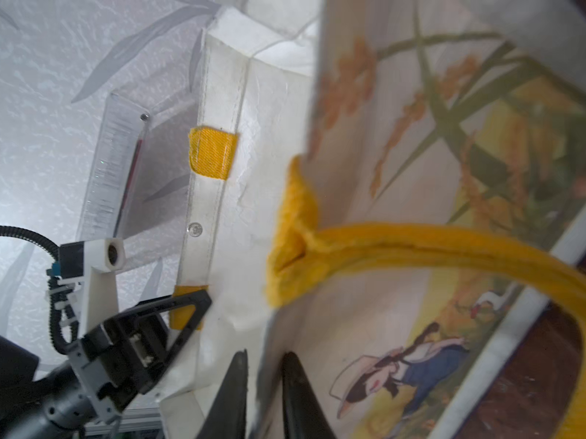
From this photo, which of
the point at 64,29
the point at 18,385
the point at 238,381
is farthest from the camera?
the point at 64,29

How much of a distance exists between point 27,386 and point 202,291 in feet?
0.51

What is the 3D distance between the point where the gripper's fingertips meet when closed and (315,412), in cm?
3.3

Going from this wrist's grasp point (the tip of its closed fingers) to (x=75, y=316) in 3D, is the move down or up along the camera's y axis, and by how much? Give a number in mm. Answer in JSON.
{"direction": "down", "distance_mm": 31}

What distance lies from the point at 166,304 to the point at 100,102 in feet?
1.28

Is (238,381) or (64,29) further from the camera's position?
(64,29)

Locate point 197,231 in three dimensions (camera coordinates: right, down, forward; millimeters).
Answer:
(-95, 11, 234)

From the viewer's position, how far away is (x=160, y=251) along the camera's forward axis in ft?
1.71

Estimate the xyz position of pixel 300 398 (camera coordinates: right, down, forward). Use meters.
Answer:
(0.002, 0.047, 0.069)

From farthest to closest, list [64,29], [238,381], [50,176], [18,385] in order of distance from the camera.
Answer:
[50,176]
[64,29]
[18,385]
[238,381]

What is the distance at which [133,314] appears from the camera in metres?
0.20

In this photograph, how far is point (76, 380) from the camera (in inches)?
7.40

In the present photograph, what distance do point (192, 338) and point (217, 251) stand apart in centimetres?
8.5

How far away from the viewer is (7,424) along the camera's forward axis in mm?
170

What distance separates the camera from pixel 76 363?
0.17 meters

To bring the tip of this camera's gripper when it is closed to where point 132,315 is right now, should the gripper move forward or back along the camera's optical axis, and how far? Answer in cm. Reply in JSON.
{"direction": "forward", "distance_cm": 10.5}

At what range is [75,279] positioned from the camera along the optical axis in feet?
0.64

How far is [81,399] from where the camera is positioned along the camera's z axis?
0.603 ft

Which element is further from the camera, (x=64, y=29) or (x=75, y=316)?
(x=64, y=29)

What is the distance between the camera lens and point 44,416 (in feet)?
0.59

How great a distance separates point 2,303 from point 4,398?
1.394 feet

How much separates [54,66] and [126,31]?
5.01 inches

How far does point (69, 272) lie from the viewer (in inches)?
7.73

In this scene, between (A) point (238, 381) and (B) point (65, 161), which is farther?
(B) point (65, 161)

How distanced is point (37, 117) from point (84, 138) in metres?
0.07

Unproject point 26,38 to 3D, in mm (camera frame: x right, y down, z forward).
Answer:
(-411, -261, 333)

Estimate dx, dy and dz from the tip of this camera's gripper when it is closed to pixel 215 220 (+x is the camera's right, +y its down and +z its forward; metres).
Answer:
(-0.066, -0.050, 0.142)
